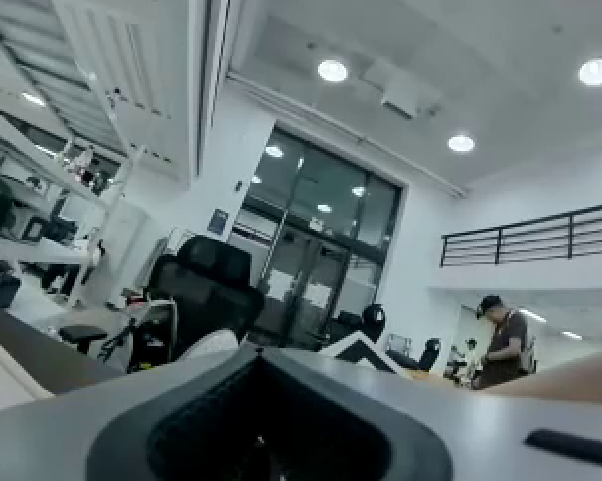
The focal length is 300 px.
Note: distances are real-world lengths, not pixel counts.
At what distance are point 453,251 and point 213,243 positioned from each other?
21.121ft

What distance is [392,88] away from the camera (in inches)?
196.19

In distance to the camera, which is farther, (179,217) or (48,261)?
(179,217)

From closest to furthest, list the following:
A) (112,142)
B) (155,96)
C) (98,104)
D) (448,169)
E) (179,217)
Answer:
(98,104) < (112,142) < (155,96) < (179,217) < (448,169)

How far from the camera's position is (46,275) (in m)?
3.645

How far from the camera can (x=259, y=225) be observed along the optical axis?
6.015 m

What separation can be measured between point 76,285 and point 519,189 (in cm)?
732.2

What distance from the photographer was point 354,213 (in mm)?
6699

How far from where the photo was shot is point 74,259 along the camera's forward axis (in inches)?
64.14

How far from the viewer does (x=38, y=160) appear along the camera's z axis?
887mm

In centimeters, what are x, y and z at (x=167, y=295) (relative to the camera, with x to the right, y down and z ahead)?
(-53.8, 23.5, 114.8)

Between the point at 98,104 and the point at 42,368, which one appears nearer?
the point at 42,368

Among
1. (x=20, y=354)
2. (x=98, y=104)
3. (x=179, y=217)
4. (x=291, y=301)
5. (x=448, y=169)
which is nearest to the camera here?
(x=20, y=354)

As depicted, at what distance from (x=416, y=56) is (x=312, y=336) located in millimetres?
5771

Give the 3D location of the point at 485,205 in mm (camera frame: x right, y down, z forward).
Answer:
(4109, -682, 6234)

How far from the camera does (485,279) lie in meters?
5.493

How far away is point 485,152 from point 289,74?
15.797 ft

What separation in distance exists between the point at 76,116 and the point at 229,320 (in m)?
1.635

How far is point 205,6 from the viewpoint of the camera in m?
1.661

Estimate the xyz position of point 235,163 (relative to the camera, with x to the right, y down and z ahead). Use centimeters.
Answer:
(-128.1, -151.3, 566.1)

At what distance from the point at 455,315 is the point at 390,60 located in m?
5.707

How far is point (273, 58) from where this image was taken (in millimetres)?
5869

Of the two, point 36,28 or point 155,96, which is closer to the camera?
point 36,28
